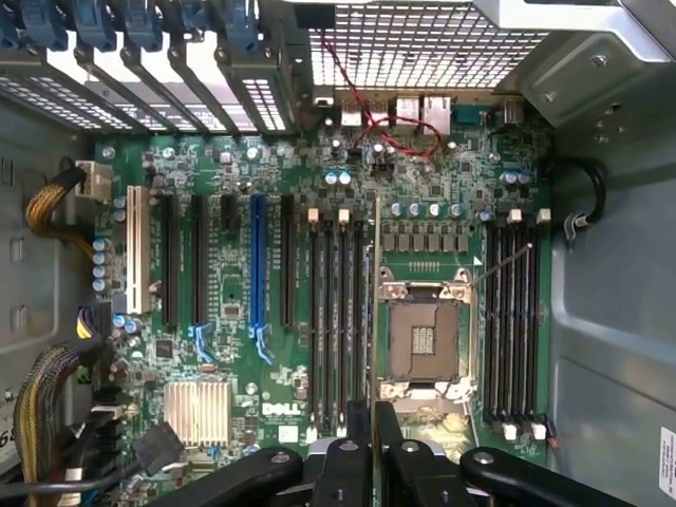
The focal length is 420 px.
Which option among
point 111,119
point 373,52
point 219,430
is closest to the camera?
point 373,52

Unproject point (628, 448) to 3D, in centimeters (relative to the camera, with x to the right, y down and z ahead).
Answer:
(15.5, 10.1, 21.8)

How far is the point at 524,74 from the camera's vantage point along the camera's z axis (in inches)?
9.07

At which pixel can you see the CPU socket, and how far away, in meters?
(423,337), 0.295 meters

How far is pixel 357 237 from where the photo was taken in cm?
29.2

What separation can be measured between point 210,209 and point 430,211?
0.503 feet

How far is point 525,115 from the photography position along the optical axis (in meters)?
0.274

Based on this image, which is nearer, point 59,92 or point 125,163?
point 59,92

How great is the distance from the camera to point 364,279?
0.294 m

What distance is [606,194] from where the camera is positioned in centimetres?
24.1

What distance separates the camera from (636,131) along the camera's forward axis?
0.689ft

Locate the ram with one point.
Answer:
(375, 300)

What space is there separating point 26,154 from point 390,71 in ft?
0.701

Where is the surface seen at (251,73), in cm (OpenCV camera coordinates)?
(-3.9, -8.4, 18.8)

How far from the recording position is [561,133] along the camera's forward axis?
0.283 meters

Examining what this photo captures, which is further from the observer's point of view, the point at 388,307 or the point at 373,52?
the point at 388,307

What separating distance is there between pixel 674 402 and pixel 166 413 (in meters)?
0.293

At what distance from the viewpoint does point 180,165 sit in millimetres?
290

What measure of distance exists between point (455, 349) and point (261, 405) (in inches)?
5.66
